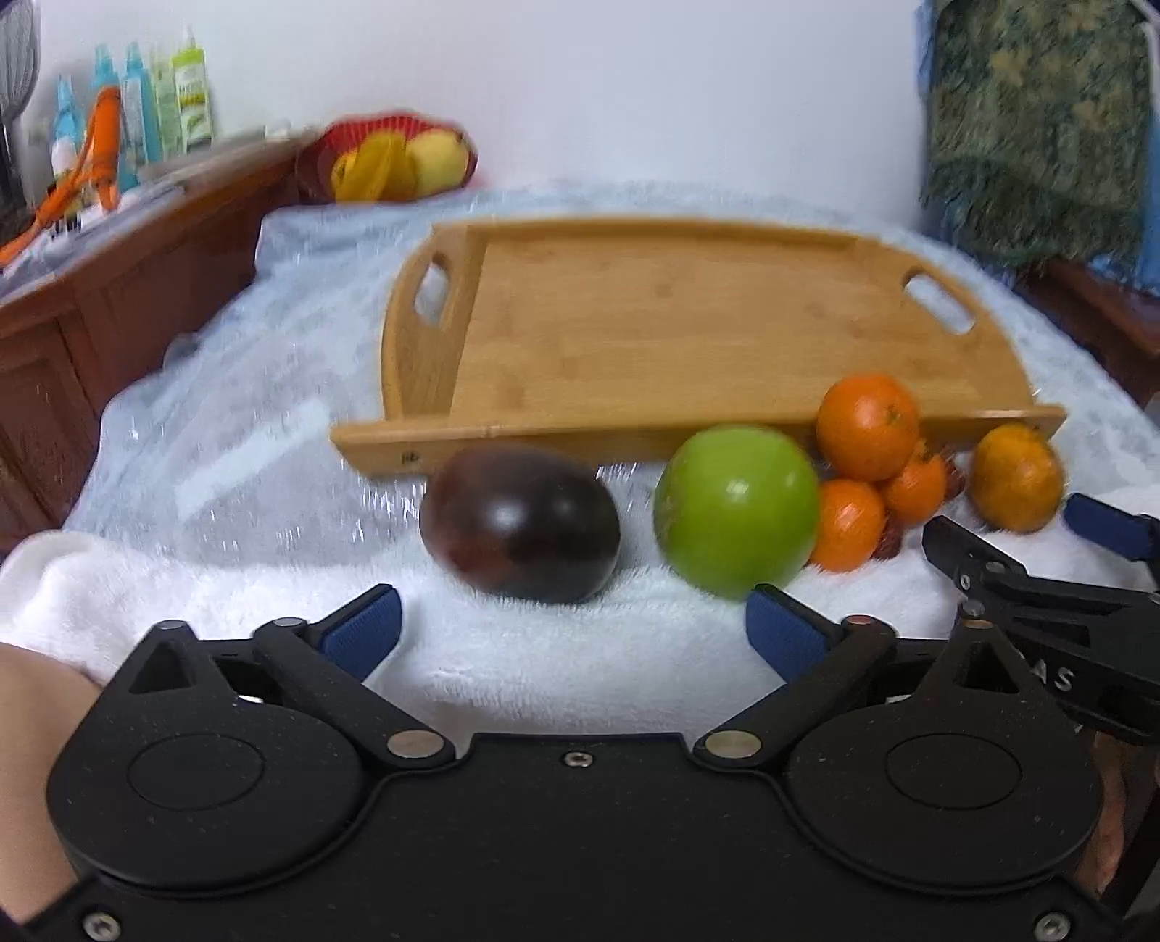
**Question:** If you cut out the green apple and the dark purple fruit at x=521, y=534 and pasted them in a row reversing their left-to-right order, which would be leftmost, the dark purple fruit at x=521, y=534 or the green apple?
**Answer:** the green apple

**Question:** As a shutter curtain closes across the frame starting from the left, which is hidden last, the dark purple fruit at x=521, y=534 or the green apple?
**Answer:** the green apple

